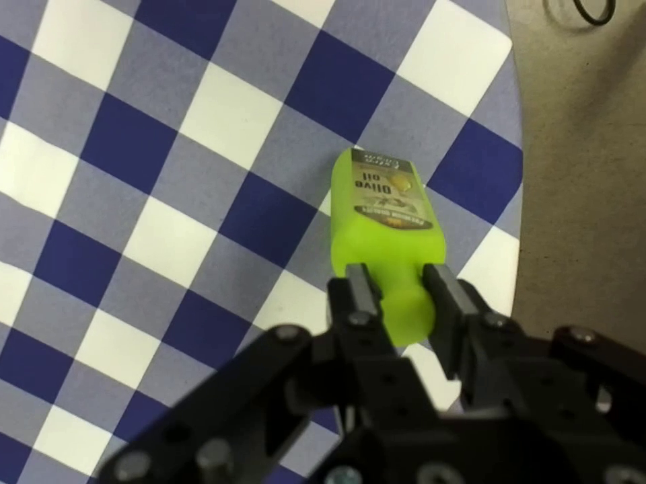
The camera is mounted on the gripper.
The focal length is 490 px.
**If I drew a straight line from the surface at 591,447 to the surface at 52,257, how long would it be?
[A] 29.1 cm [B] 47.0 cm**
A

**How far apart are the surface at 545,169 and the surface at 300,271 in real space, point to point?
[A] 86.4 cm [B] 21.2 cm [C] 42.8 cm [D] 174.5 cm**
A

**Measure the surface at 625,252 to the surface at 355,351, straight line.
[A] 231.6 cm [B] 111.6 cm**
B

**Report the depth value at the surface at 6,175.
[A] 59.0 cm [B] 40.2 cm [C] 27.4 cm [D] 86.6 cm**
C

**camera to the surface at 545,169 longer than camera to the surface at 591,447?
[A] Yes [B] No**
A

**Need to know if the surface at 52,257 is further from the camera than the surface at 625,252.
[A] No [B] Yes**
A

